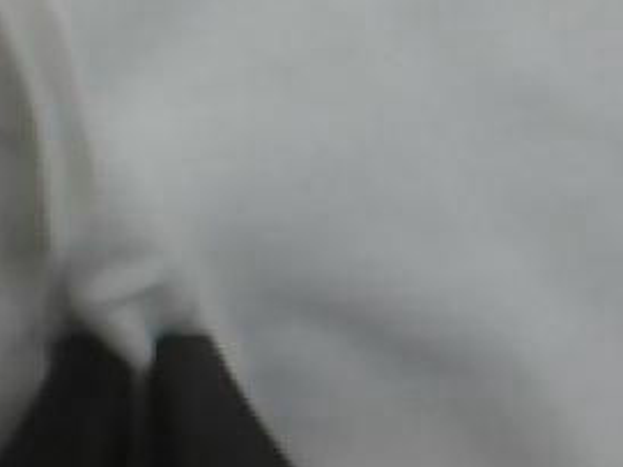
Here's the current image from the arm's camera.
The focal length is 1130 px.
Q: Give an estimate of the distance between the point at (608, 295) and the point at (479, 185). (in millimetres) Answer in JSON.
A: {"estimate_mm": 21}
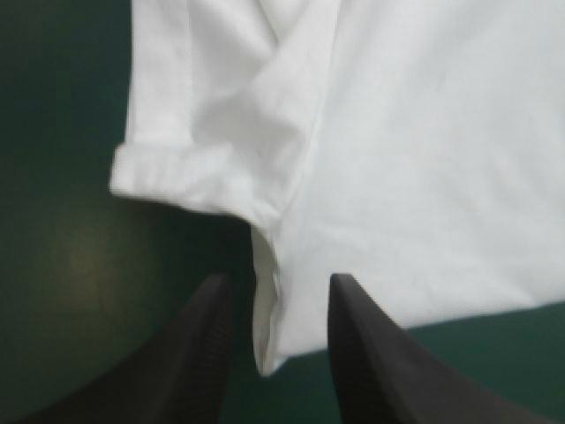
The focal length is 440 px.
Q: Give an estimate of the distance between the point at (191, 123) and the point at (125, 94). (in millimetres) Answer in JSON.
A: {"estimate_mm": 28}
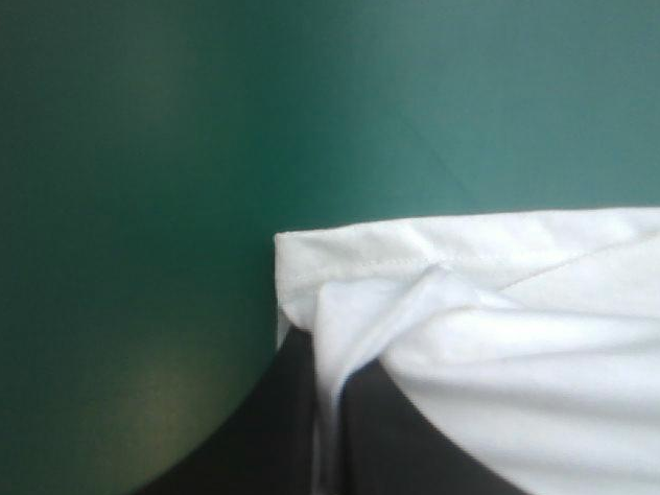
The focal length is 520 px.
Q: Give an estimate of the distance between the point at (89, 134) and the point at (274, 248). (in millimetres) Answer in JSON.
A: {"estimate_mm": 81}
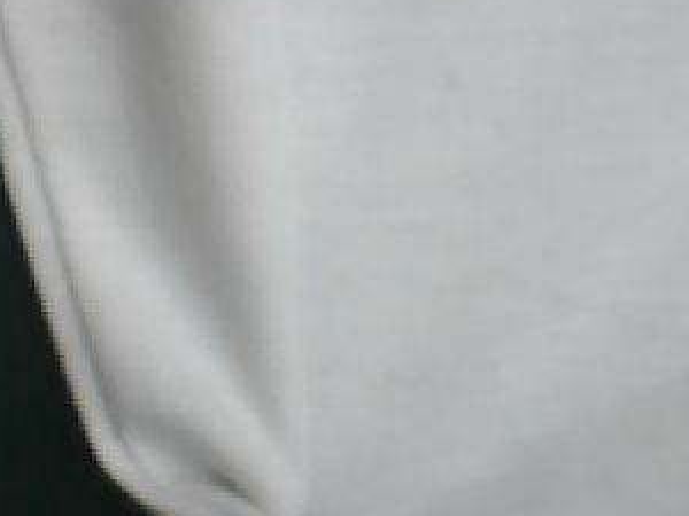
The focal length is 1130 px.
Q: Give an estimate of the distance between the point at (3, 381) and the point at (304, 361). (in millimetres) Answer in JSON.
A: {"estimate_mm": 33}
